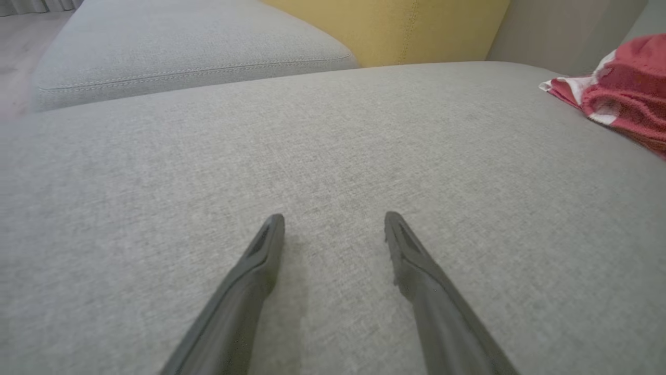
How far is the spot at (x=301, y=210) from me, looking through this camera?
A) 4.6 inches
B) 6.9 inches
A
What's the distance to the spot at (x=123, y=216) from the camera position?
A) 2.2 inches
B) 4.3 inches
B
Which is closest to the camera between the spot at (x=604, y=22) and the spot at (x=498, y=275)?
A) the spot at (x=604, y=22)
B) the spot at (x=498, y=275)
B
Could you tell me how far apart the spot at (x=358, y=21) and the spot at (x=301, y=210) really are?
A) 48.2 inches
B) 22.9 inches
B
what depth is the spot at (x=161, y=219) at
A) 6.9 inches
B) 4.3 inches
C) 1.7 inches
D) 2.7 inches
B
